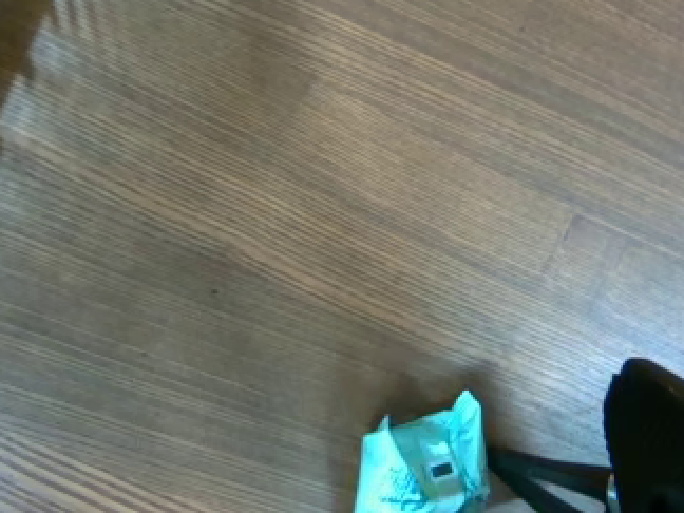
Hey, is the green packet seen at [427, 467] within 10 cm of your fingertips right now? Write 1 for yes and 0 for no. 0
